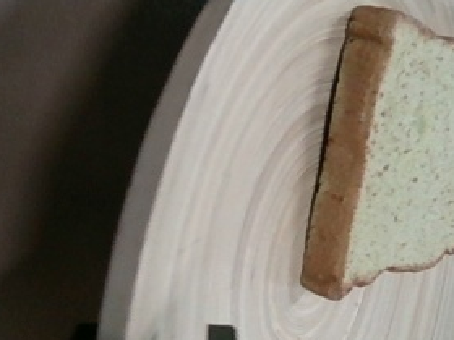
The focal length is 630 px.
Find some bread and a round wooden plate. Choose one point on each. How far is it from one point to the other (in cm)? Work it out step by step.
Bread: at (425, 104), depth ~ 25.9 cm
Round wooden plate: at (209, 245), depth ~ 18.0 cm
Gap in the image plane ~ 10.2 cm
Depth gap = 25.9 - 18.0 = 7.9 cm
Straight-line distance = sqrt(gap in the image plane**2 + depth gap**2) = sqrt(10.2**2 + 7.9**2) = 12.9 cm
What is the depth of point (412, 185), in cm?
26.8
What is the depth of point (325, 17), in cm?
21.9
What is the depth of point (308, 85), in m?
0.23
